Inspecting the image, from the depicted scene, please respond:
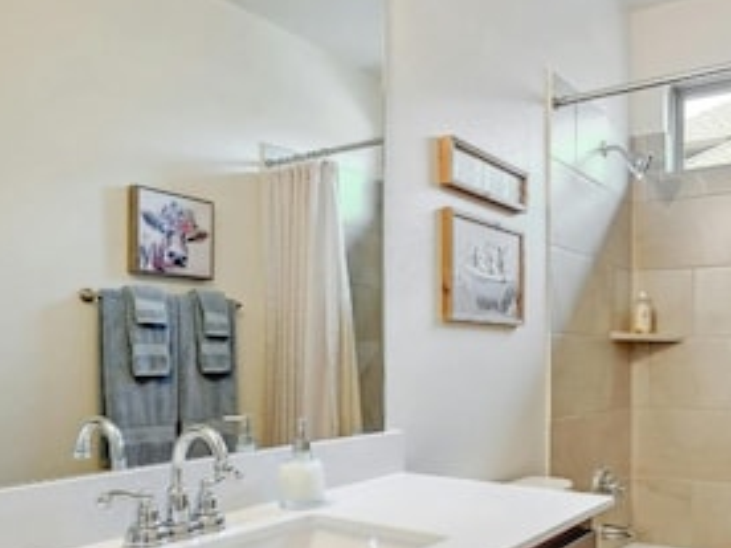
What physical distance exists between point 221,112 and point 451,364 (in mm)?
832

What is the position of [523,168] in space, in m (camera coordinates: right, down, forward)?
(0.51, -0.33, 2.11)

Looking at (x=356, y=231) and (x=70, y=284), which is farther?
(x=356, y=231)

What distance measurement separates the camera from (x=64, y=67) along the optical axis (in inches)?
46.6

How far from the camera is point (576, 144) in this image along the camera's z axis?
2.37m

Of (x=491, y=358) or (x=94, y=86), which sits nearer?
(x=94, y=86)

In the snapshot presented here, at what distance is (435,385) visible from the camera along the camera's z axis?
173 cm

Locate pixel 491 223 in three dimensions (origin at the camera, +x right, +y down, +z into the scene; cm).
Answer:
(38, -14, 194)

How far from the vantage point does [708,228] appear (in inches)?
98.3

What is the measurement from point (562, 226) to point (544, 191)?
15 centimetres

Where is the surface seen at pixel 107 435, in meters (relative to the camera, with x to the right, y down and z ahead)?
(-0.38, 0.26, 1.14)

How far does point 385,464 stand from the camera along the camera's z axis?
155 centimetres

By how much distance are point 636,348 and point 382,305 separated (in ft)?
4.91

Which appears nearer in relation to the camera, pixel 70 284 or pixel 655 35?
pixel 70 284

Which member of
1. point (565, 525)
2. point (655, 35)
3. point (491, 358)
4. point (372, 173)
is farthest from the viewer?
point (655, 35)

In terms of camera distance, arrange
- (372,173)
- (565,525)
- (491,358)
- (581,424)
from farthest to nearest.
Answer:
(581,424)
(491,358)
(372,173)
(565,525)

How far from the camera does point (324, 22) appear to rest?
5.12 feet

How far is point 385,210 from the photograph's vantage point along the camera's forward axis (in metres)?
1.65

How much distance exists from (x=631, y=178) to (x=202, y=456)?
2165 mm

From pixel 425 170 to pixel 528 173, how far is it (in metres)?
0.53

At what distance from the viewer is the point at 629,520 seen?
8.15ft

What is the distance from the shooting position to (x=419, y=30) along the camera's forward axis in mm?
1783

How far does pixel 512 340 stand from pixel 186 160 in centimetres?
110
